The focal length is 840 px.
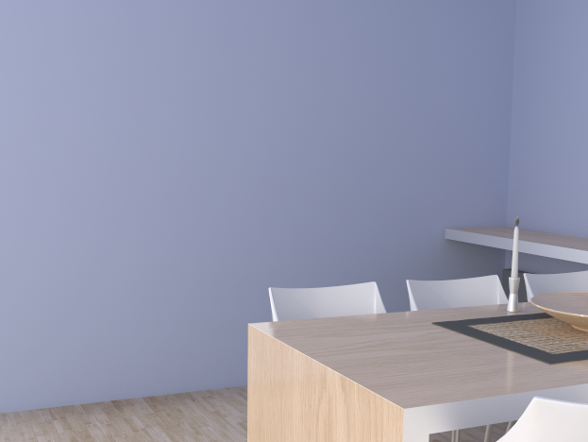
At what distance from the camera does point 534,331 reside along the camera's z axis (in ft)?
8.66

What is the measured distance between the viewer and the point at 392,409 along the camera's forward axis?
187 centimetres

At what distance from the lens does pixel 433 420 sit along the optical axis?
185cm

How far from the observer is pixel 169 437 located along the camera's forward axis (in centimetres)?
376

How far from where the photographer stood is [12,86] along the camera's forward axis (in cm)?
403

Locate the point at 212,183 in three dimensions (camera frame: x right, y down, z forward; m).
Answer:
(-0.42, -0.19, 4.44)

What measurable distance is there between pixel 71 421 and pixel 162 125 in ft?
4.95

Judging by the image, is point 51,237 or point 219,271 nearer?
point 51,237

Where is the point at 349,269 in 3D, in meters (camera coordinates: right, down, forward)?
(0.32, 0.28, 4.79)

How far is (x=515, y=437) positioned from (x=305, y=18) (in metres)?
3.27

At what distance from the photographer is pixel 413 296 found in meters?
3.25

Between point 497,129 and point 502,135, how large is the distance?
0.05 m

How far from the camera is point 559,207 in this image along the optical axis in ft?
15.6

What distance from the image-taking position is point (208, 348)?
4496mm

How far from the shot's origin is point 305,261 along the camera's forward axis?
4678 mm

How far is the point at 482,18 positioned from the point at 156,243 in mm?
2362

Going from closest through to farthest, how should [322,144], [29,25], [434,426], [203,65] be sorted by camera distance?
[434,426] < [29,25] < [203,65] < [322,144]

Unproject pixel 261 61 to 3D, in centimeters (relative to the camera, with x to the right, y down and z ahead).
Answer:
(-17, -84, 449)

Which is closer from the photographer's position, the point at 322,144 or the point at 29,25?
the point at 29,25

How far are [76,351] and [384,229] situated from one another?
183 centimetres

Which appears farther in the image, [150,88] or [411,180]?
[411,180]

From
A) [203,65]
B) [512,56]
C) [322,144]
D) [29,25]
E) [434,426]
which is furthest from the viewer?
[512,56]

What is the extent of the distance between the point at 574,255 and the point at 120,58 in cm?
242
